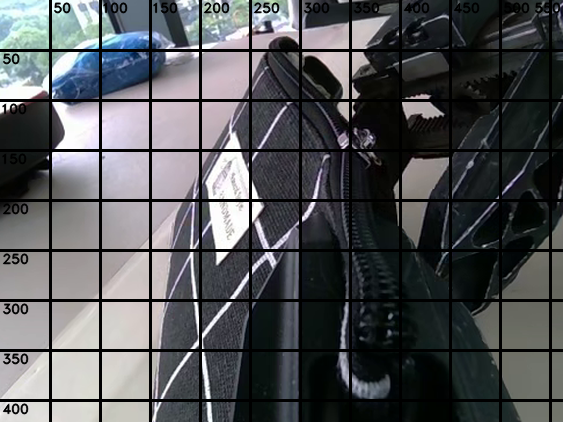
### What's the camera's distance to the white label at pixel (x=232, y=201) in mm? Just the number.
158

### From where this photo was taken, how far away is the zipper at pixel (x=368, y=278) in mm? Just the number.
68

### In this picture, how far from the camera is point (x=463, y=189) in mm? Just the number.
91

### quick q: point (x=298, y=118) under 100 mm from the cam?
no

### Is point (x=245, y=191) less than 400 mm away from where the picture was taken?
yes

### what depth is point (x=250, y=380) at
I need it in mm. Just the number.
64

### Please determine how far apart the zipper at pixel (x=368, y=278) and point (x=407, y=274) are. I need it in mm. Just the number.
7

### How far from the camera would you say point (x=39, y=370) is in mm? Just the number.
208

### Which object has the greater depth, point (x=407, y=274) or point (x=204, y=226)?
point (x=204, y=226)

